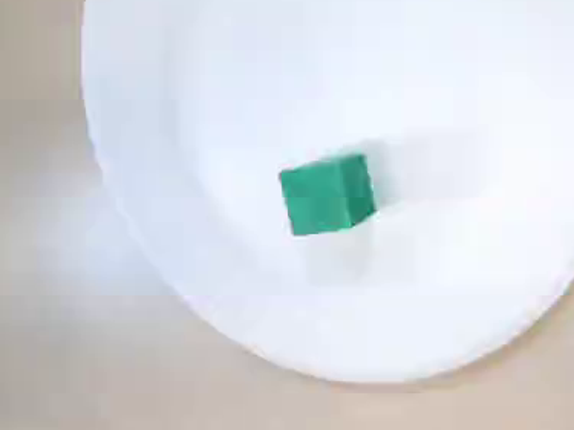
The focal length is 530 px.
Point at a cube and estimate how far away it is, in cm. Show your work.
Location: (329, 196)
Edge pixels: (284, 206), (372, 185)
Size in pixels = √((372 - 284)² + (206 - 185)²) = 90 px
Physical size ≈ 3.1 cm
Depth = focal length × physical size / size in pixels = 530 × 3.1 / 90 = 18.3 cm
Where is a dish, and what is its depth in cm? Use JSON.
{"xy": [502, 63], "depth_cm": 16.1}
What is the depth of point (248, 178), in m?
0.200
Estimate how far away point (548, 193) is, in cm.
16.5
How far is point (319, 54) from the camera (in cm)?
17.7
